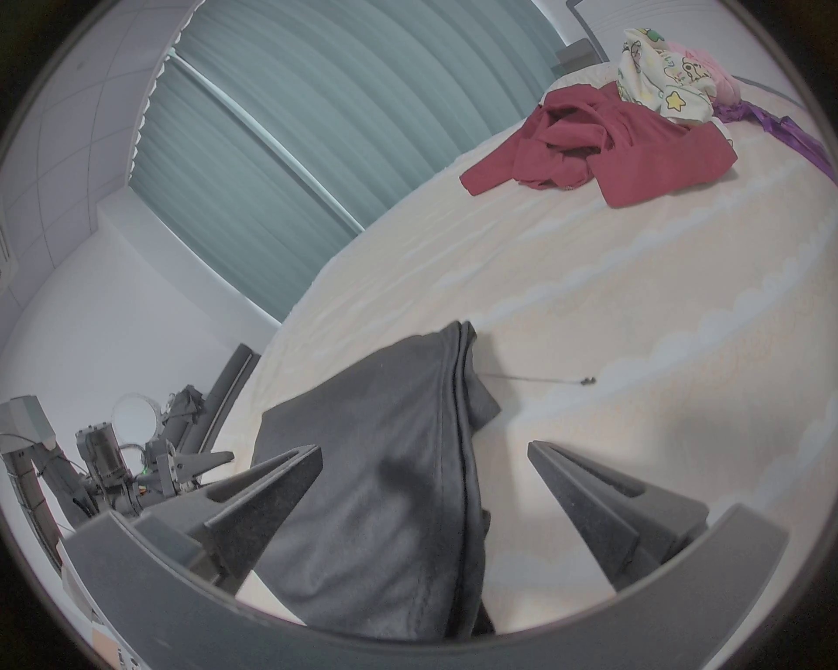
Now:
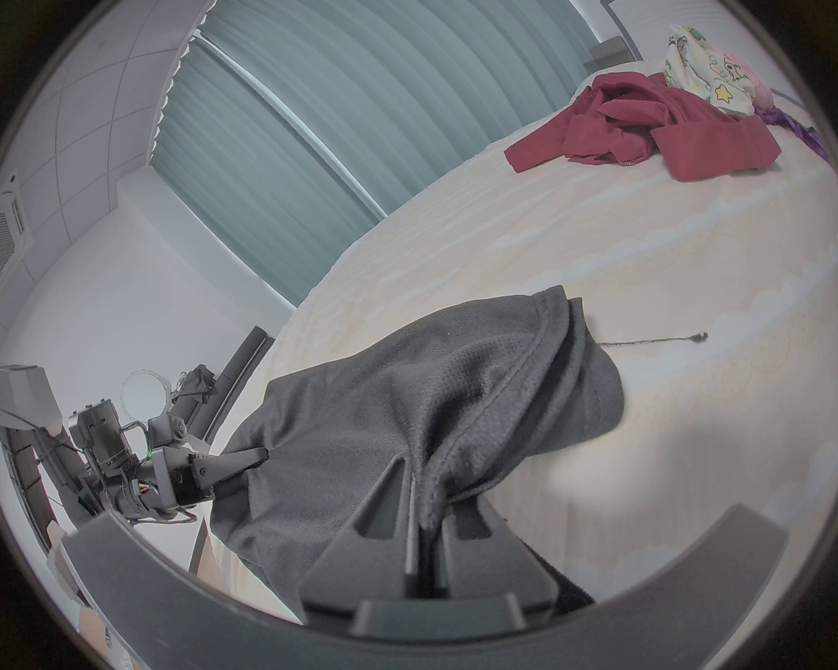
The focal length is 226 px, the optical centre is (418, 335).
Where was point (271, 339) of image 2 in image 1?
[257, 356]
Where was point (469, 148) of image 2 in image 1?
[441, 159]
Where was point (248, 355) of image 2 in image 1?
[235, 373]
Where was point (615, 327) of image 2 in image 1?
[518, 365]
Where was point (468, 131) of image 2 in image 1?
[440, 144]
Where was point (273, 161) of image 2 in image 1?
[250, 179]
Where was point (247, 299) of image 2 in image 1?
[231, 318]
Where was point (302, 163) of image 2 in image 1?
[278, 181]
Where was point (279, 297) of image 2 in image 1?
[264, 313]
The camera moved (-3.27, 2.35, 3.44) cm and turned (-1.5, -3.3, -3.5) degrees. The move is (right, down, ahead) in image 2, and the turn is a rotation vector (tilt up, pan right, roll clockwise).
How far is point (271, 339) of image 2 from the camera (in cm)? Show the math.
Match in image 1: (257, 356)
Lens distortion: too large to triangulate
Estimated depth: about 205.3 cm
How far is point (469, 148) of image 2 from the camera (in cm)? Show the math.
Match in image 1: (441, 159)
Lens distortion: too large to triangulate
Estimated depth: about 107.9 cm
